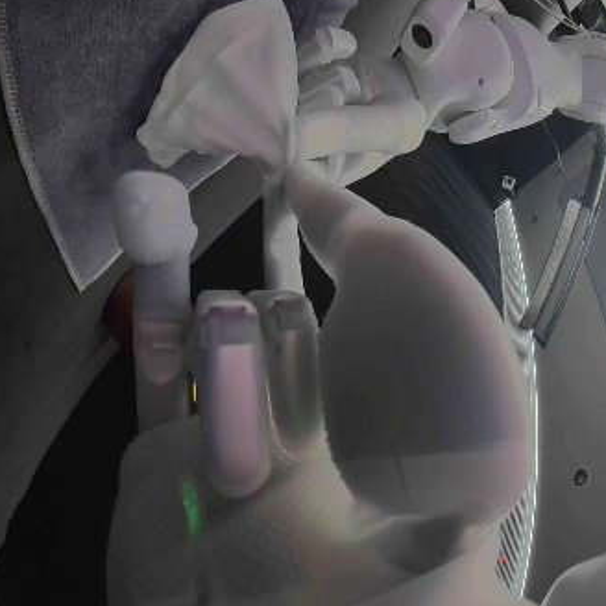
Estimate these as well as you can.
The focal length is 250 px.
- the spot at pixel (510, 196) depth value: 192.7 cm.
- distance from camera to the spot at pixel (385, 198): 131.9 cm.
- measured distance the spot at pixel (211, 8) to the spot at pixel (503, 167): 289.9 cm.
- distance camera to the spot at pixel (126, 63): 8.5 cm.
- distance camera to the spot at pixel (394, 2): 26.5 cm.
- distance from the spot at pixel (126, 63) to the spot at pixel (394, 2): 42.4 cm.
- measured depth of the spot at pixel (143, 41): 8.3 cm.
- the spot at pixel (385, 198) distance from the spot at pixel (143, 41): 140.7 cm.
